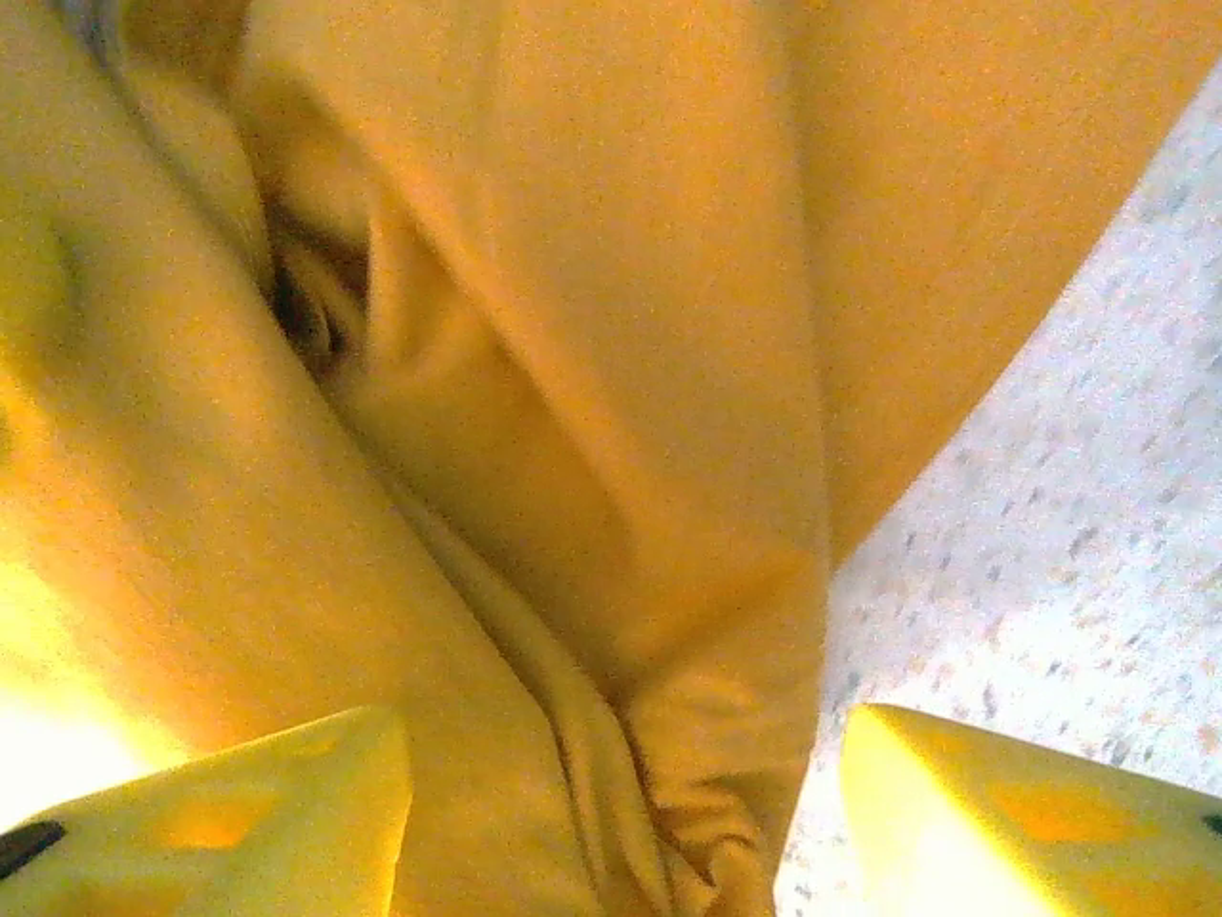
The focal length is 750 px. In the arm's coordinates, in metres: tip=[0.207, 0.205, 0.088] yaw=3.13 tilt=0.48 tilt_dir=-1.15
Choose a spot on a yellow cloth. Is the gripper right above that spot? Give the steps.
Yellow cloth: at (531, 516)
Where the gripper would land: (681, 637)
Offset right in the image ~ -0.028 m
Offset up in the image ~ 0.023 m
Image right, in the arm's axes = (cos(yaw), sin(yaw)) = (cos(3.13), sin(3.13)) = (-1.000, 0.012)
Image up, in the arm's axes = (-sin(yaw), cos(yaw)) = (-0.012, -1.000)
Move = offset right * image right + offset up * image up = -0.028 * (-1.000, 0.012) + 0.023 * (-0.012, -1.000) = (0.028, -0.023) m
Target = tip + move = (0.207, 0.205) + (0.028, -0.023) = (0.235, 0.182) m
Distance to move = sqrt(0.028**2 + (-0.023)**2) = 0.036 m
Lined up (within 0.02 m)? 0.036 >= 0.02, so no
